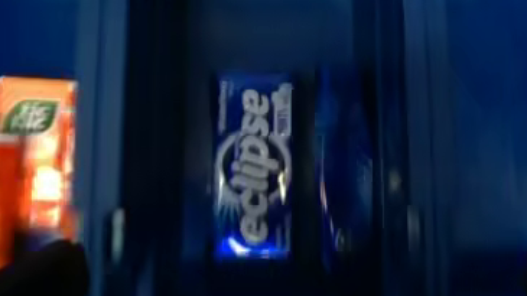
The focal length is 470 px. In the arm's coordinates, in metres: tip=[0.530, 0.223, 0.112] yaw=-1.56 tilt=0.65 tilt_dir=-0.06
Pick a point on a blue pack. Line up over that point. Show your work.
Blue pack: pixel (253, 168)
Going straight down, the gripper lands at: (302, 210)
Error right in the picture ≈ -0.020 m
Error up in the picture ≈ 0.016 m
Picture right, in the arm's axes = (cos(yaw), sin(yaw)) = (cos(-1.56), sin(-1.56)) = (0.011, -1.000)
Picture up, in the arm's axes = (-sin(yaw), cos(yaw)) = (1.000, 0.011)
Move = error right · picture right + error up · picture up = -0.020 · (0.011, -1.000) + 0.016 · (1.000, 0.011) = (0.016, 0.020) m
New position = tip + move = (0.530, 0.223) + (0.016, 0.020) = (0.546, 0.243) m
Length of the move = √(0.016² + 0.020²) = 0.026 m
Already lined up (within 0.02 m)? 0.026 ≥ 0.02, so no
